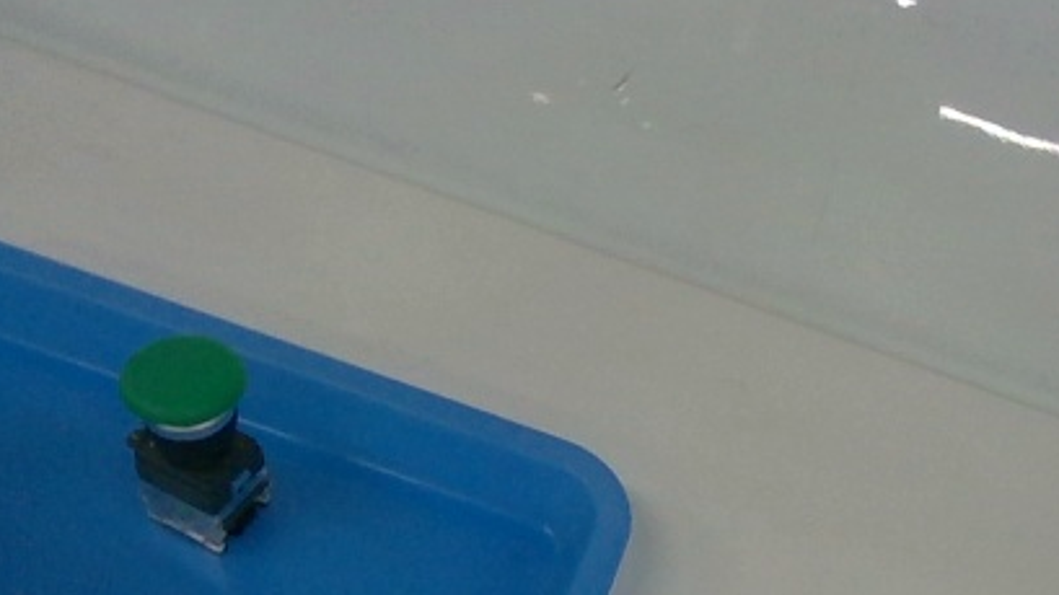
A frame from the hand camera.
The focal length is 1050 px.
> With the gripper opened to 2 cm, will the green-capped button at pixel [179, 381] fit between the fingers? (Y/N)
N
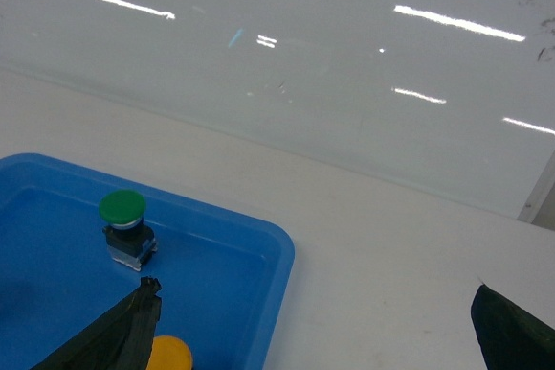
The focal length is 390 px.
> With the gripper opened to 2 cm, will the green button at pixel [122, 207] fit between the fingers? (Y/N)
N
